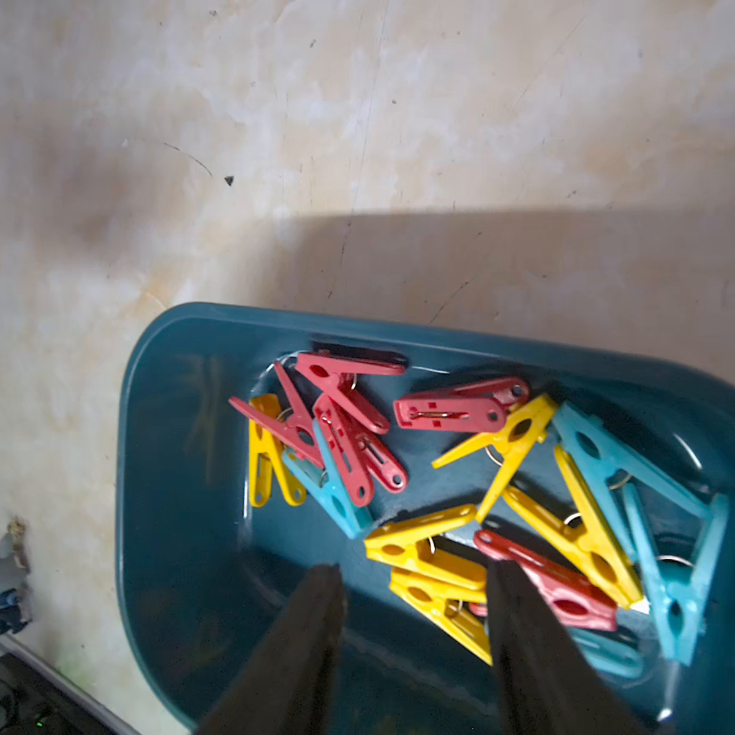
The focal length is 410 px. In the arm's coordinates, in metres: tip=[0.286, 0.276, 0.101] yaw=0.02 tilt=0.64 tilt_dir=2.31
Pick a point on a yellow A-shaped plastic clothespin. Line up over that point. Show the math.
Yellow A-shaped plastic clothespin: at (432, 595)
Spot straight below the gripper: (495, 498)
Offset right in the picture ≈ -0.028 m
Offset up in the picture ≈ -0.044 m
Picture right, in the arm's axes = (cos(yaw), sin(yaw)) = (cos(0.02), sin(0.02)) = (1.000, 0.020)
Picture up, in the arm's axes = (-sin(yaw), cos(yaw)) = (-0.020, 1.000)
Move = offset right × picture right + offset up × picture up = -0.028 × (1.000, 0.020) + (-0.044) × (-0.020, 1.000) = (-0.027, -0.045) m
Target = tip + move = (0.286, 0.276) + (-0.027, -0.045) = (0.259, 0.231) m
Distance to move = √((-0.027)² + (-0.045)²) = 0.052 m
Lined up before the move (within 0.02 m)? 0.052 ≥ 0.02, so no
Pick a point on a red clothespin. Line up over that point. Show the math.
Red clothespin: at (473, 407)
Spot straight below the gripper: (495, 498)
Offset right in the picture ≈ -0.007 m
Offset up in the picture ≈ 0.034 m
Picture right, in the arm's axes = (cos(yaw), sin(yaw)) = (cos(0.02), sin(0.02)) = (1.000, 0.020)
Picture up, in the arm's axes = (-sin(yaw), cos(yaw)) = (-0.020, 1.000)
Move = offset right × picture right + offset up × picture up = -0.007 × (1.000, 0.020) + 0.034 × (-0.020, 1.000) = (-0.008, 0.034) m
Target = tip + move = (0.286, 0.276) + (-0.008, 0.034) = (0.278, 0.310) m
Distance to move = √((-0.008)² + 0.034²) = 0.035 m
Lined up before the move (within 0.02 m)? 0.035 ≥ 0.02, so no
